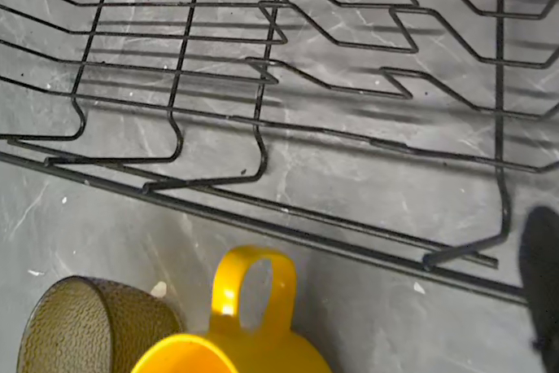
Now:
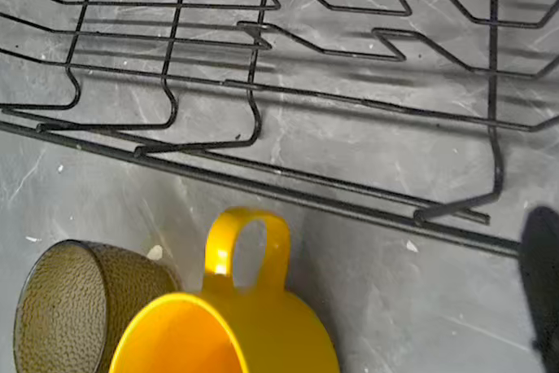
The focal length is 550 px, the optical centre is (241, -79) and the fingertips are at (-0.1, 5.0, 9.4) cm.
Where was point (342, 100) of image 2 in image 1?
[348, 137]
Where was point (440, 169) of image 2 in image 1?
[447, 209]
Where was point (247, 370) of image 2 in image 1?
out of view
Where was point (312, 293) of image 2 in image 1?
[318, 335]
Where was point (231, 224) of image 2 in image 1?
[238, 263]
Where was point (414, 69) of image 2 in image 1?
[420, 107]
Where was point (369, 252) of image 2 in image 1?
[376, 294]
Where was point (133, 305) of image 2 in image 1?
[139, 345]
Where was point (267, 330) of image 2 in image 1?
[274, 372]
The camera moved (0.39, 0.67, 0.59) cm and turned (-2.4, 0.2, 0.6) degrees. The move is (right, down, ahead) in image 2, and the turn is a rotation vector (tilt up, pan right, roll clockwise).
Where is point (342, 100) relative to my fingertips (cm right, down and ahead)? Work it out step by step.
Match in image 1: (348, 137)
Lens distortion: small, but non-square pixels can throw off triangulation
Depth by eye: about 32.0 cm
Right of the camera: about 5.9 cm
Down from the camera: about 9.8 cm
From the fingertips = (right, down, depth) - fingertips = (5.9, 9.8, 32.0) - (-0.1, 5.0, 9.4) = (6.0, 4.8, 22.6) cm
Would closing now pinch that exact spot? no
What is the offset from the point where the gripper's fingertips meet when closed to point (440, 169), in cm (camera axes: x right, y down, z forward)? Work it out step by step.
Match in image 1: (447, 209)
Lens distortion: small
Without the rotation = (447, 209) rotated by (2.4, -0.2, -0.6) degrees = (443, 178)
Parallax in y = 178 - 169 = 9 px, too small to triangulate
Depth by eye: about 30.4 cm
Right of the camera: about 11.0 cm
Down from the camera: about 12.9 cm
From the fingertips = (right, down, depth) - fingertips = (11.0, 12.9, 30.4) - (-0.1, 5.0, 9.4) = (11.1, 7.9, 21.0) cm
Would closing now pinch that exact spot? no
